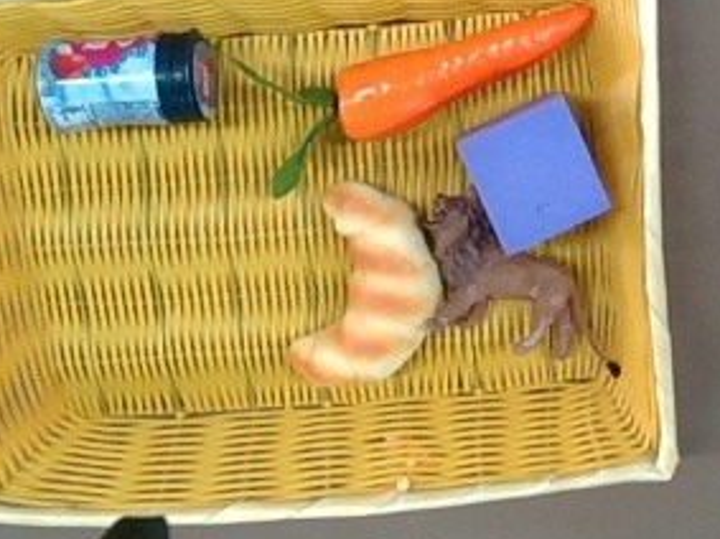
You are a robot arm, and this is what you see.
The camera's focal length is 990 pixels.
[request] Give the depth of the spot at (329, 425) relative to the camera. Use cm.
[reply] roughly 58.9 centimetres
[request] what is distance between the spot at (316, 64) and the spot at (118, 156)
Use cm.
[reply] roughly 12.5 centimetres
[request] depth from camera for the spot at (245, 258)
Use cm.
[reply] roughly 58.3 centimetres
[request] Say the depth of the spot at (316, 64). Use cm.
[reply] roughly 54.4 centimetres
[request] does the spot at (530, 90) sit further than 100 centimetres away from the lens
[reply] no
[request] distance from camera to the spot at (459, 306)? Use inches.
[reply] roughly 21.2 inches
